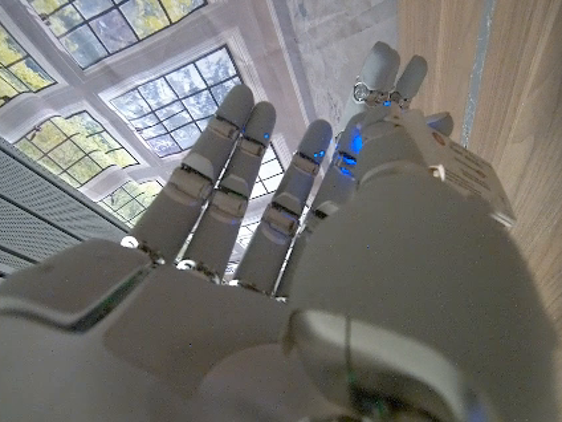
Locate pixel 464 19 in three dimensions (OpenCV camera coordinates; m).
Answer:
(0.202, -0.196, 0.346)

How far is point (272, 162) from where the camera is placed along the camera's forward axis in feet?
2.493

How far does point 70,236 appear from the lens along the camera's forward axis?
4.722 feet

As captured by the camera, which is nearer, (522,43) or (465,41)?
(522,43)

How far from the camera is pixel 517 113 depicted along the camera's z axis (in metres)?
0.302

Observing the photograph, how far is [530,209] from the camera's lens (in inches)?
12.90

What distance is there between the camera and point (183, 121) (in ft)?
2.095

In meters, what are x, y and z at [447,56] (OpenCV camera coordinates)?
(0.217, -0.188, 0.409)

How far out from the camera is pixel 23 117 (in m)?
0.631

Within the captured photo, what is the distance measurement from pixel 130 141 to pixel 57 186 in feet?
3.527

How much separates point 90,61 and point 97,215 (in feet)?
4.241

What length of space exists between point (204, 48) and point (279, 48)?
0.440ft

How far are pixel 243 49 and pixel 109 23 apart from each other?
225 millimetres

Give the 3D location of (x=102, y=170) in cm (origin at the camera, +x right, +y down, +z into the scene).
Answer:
(-48.2, -10.0, 76.8)

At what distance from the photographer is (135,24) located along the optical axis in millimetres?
485

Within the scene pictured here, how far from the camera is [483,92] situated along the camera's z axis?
351 mm

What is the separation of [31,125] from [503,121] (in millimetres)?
872

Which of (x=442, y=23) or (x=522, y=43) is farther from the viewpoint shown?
(x=442, y=23)

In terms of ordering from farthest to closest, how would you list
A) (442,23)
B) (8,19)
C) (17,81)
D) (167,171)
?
(167,171) > (17,81) > (8,19) > (442,23)

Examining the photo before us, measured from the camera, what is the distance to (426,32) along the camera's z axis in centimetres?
45.4

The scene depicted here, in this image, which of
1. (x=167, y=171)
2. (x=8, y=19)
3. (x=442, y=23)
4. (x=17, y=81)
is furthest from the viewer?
(x=167, y=171)

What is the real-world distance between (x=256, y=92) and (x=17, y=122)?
1.790ft

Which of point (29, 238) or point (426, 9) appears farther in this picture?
point (29, 238)
